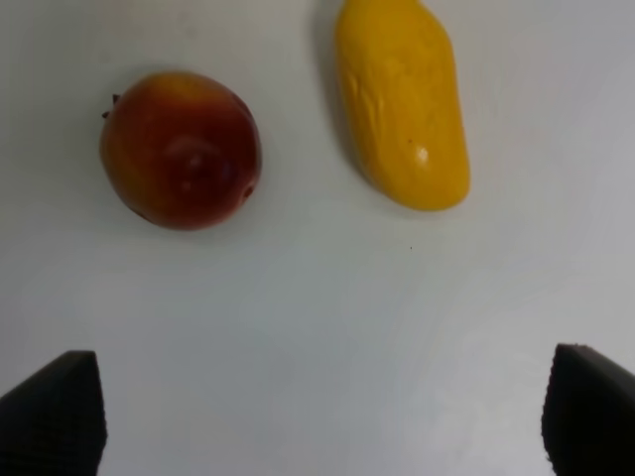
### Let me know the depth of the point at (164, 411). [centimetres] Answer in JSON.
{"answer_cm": 34.9}

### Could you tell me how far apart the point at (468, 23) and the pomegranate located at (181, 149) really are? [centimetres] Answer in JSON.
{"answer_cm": 18.9}

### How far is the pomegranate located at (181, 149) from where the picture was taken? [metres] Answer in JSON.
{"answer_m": 0.278}

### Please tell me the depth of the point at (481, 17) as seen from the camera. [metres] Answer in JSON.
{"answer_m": 0.352}

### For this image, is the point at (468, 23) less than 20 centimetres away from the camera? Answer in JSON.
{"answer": false}

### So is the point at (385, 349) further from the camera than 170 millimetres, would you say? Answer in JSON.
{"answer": true}

